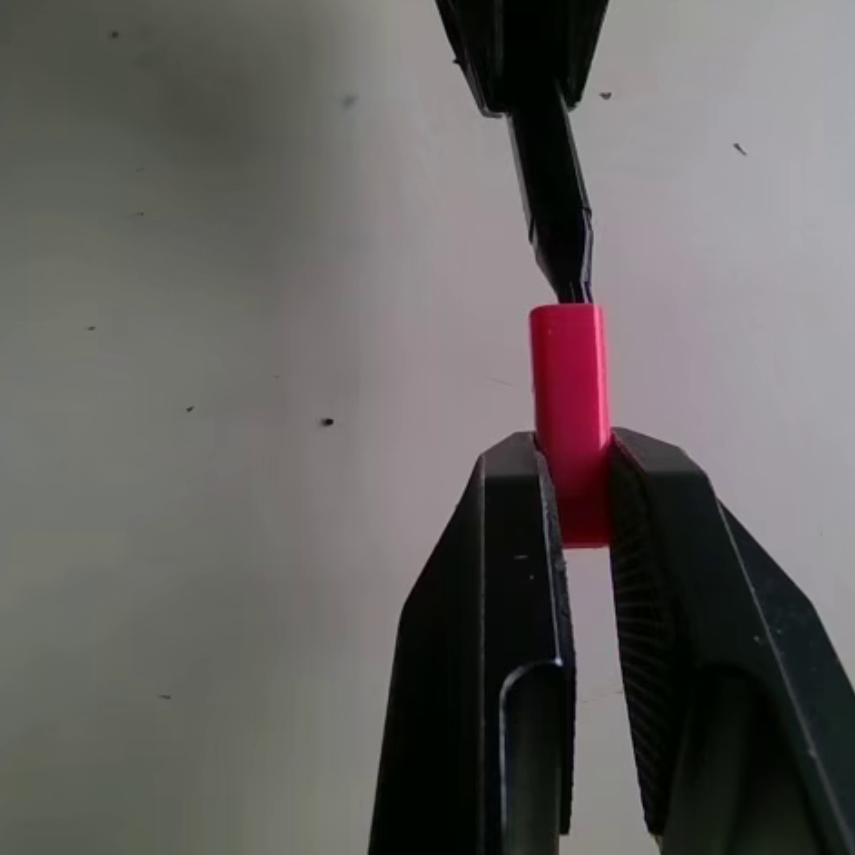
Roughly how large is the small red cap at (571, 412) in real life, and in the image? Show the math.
True size ≈ 3.3 cm
Edges: (566, 303), (579, 546)
Size in pixels = √((579 - 566)² + (546 - 303)²) = 243 px
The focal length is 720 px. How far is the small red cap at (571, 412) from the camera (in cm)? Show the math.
Depth = focal length · true size / size in pixels = 720 · 3.3 / 243 = 9.8 cm
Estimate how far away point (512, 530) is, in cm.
7.0
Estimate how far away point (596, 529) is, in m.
0.093
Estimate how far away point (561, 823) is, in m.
0.064
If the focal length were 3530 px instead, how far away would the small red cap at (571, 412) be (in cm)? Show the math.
Depth = focal length · true size / size in pixels = 3530 · 3.3 / 243 = 47.9 cm
